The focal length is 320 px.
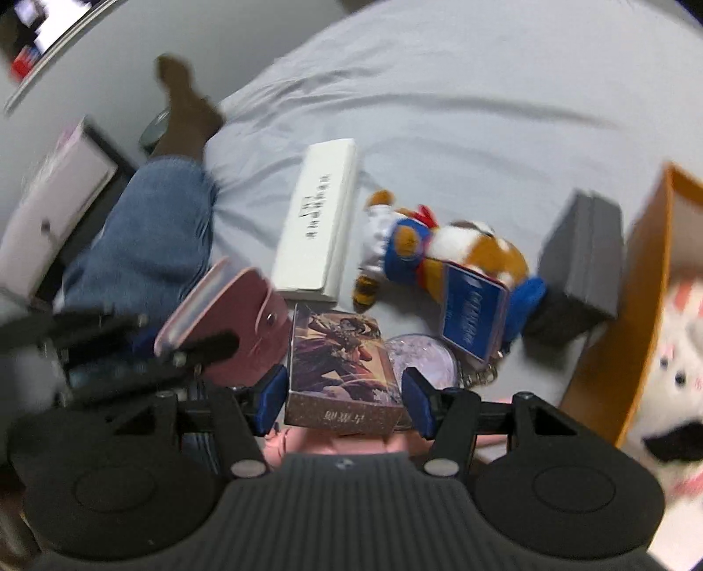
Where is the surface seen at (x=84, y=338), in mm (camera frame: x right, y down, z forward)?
(-139, 24, 131)

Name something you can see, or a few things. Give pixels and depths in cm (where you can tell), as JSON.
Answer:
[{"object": "illustrated card box", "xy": [341, 374], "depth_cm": 14.1}, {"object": "clear round disc", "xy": [424, 360]}, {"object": "white plush", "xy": [672, 365]}]

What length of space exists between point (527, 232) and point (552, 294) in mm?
98

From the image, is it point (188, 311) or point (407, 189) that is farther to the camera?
point (407, 189)

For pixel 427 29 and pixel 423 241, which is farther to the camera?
pixel 427 29

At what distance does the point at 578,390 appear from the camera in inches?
5.93

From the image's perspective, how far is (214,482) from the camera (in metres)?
0.050

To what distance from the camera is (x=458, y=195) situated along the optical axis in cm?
26.8

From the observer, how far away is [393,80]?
1.222 ft

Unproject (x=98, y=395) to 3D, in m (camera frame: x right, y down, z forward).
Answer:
(-0.106, 0.044, 0.105)

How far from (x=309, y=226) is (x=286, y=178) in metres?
0.111

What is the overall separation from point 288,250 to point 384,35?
1.577ft

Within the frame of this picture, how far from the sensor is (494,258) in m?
0.171

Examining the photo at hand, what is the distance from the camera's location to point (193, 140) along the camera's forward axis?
17.18 inches

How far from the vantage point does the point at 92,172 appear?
613mm

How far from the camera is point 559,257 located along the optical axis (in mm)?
160

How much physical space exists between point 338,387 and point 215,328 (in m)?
0.091

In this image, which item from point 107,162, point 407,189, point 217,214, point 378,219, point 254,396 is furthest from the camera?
point 107,162
